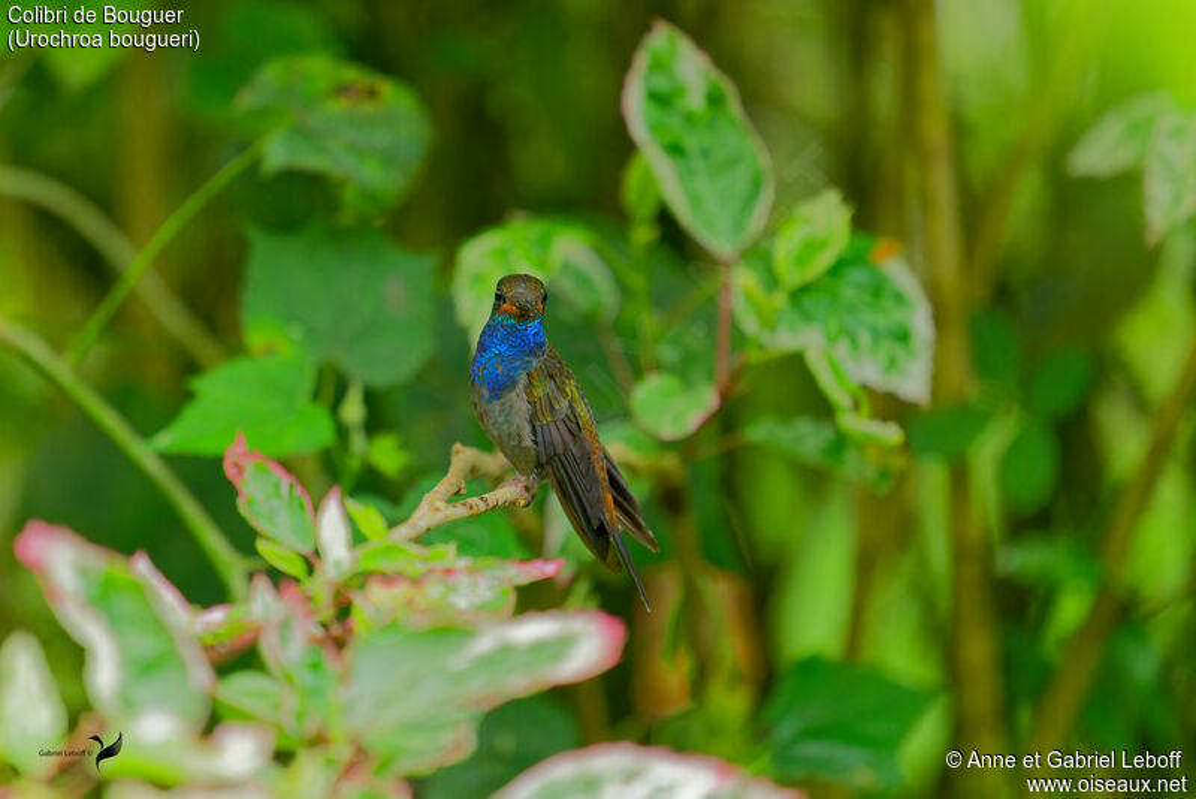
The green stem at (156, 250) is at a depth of 61.1 centimetres.
